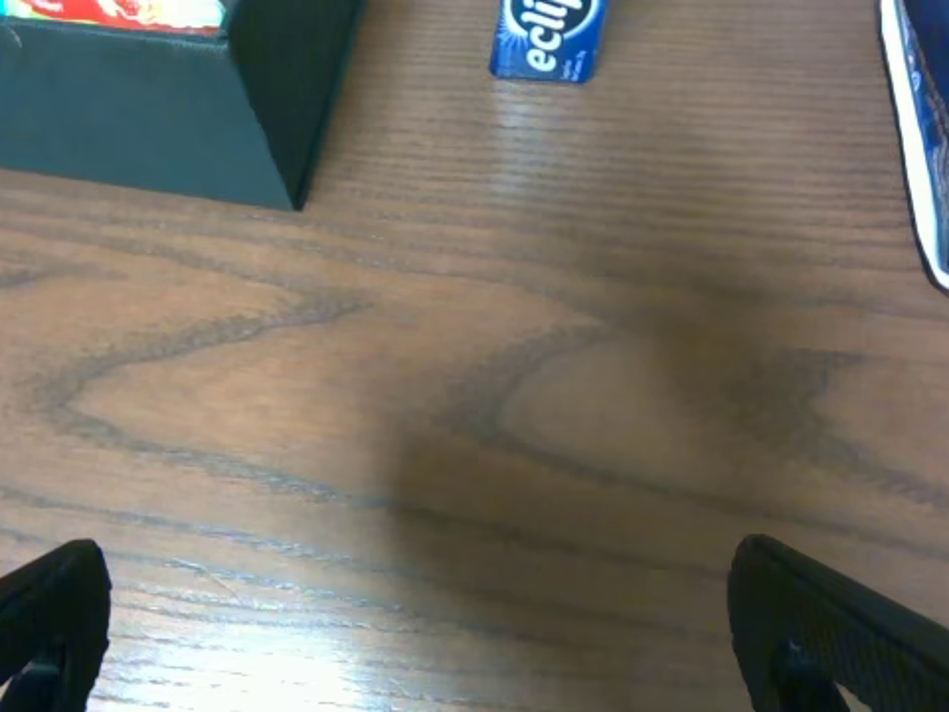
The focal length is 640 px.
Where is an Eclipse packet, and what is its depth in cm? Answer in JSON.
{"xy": [540, 40], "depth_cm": 22.7}
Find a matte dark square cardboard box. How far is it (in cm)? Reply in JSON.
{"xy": [167, 111], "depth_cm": 18.9}
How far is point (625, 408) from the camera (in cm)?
19.9
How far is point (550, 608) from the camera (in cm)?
18.1
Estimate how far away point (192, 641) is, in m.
0.18
